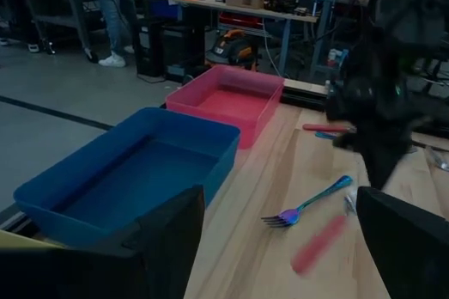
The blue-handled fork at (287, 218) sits thirty-nine centimetres from the camera.
